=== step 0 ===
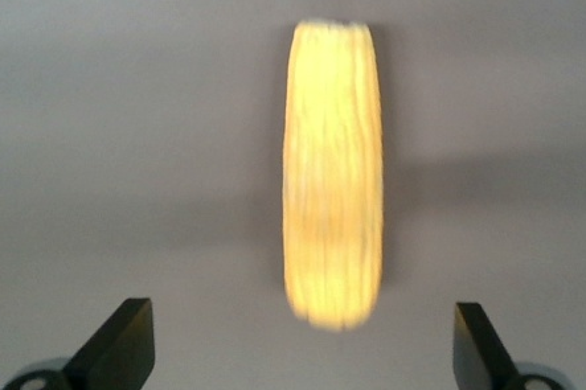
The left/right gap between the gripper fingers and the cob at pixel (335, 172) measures 0.8cm right.
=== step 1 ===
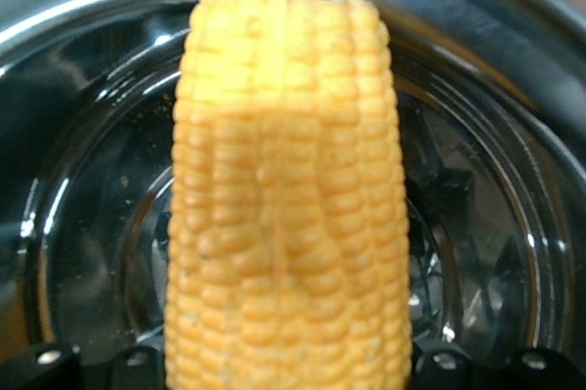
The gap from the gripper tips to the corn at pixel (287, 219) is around 8.1cm.
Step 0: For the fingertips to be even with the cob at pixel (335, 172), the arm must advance 7.8cm.
